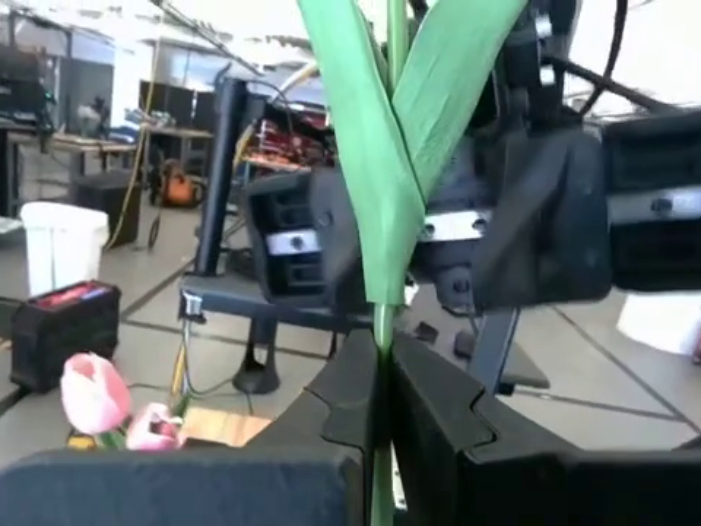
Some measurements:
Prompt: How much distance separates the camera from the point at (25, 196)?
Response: Approx. 4.03 m.

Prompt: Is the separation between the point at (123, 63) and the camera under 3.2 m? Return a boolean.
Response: False

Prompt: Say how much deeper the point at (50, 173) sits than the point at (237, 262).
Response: Approx. 3.39 m.

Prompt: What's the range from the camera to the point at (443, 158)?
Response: Approx. 0.10 m.

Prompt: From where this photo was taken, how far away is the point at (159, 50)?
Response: Approx. 4.78 m.

